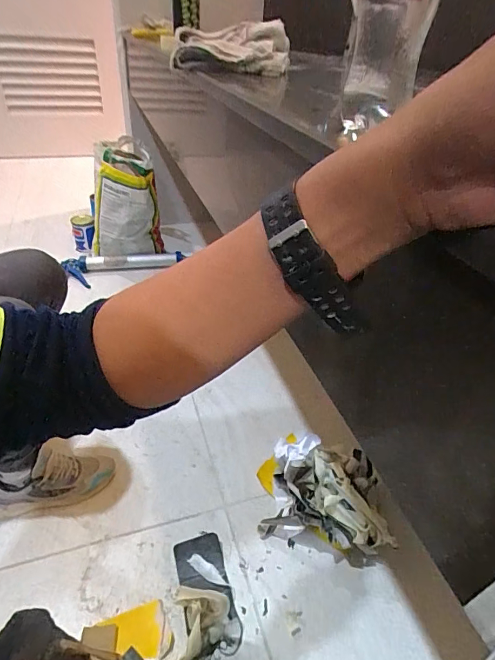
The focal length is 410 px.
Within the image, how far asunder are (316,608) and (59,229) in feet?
5.635

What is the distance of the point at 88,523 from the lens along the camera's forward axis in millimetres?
875

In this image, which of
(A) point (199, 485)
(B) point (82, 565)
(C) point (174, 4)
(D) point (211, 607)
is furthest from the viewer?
(C) point (174, 4)

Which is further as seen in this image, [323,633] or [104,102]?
[104,102]

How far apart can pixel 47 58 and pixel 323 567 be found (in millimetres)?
2706

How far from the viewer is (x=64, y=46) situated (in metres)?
2.190

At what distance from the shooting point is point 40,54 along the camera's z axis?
7.284ft

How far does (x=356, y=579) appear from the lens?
0.818 meters

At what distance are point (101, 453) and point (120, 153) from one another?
105.0 cm

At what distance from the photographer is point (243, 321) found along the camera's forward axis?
23.4 cm

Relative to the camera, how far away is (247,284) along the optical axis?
0.226 metres

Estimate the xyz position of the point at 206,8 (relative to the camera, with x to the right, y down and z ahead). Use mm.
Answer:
(-132, -1038, 1321)

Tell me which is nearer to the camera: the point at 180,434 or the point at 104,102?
the point at 180,434

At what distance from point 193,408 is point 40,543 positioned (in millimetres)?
448

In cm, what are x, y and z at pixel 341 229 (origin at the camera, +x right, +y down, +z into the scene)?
(4.6, -4.9, 20.1)

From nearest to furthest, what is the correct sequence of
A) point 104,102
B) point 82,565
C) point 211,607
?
1. point 211,607
2. point 82,565
3. point 104,102

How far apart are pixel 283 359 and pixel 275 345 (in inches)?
1.99

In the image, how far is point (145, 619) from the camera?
0.738 m

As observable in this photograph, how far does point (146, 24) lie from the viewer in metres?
1.382

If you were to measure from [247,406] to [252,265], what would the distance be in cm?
95.8

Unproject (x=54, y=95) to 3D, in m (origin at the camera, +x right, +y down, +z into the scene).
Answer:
(-1.107, -1.349, 2.350)

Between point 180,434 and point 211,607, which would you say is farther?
point 180,434

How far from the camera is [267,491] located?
0.951m
